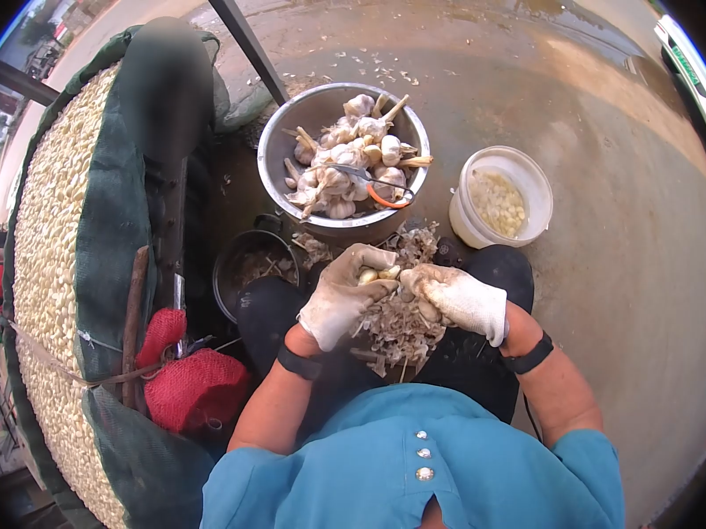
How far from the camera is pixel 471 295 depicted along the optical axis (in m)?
0.26

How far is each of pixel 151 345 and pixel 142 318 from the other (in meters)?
0.05

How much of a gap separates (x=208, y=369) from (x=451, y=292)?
0.38m

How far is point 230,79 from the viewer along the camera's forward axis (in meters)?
1.01

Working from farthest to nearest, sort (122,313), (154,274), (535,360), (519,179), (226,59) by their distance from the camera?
(226,59), (519,179), (154,274), (122,313), (535,360)

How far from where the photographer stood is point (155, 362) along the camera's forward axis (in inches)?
13.40

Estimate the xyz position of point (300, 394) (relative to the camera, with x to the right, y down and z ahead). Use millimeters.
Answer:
(-65, 162, 306)

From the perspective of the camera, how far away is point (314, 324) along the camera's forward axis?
0.30 meters

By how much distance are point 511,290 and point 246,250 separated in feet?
2.52

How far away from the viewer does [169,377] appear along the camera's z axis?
31.7cm

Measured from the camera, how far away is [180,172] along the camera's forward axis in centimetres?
43.7

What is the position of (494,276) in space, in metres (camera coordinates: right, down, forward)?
(0.213, 0.018, 0.366)

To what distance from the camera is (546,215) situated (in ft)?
1.87

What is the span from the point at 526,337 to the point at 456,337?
0.587 feet

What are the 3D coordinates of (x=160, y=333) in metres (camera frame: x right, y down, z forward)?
(-0.310, 0.110, 0.344)

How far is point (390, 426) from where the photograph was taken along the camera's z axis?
0.837 ft

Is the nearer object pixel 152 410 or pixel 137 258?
pixel 152 410

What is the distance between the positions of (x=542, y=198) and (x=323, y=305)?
693 mm

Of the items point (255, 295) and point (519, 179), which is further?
point (519, 179)

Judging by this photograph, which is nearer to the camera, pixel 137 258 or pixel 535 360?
pixel 535 360

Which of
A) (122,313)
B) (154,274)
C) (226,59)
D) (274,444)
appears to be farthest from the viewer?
(226,59)

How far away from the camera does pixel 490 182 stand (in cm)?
72.2

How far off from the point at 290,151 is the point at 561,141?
1085 mm
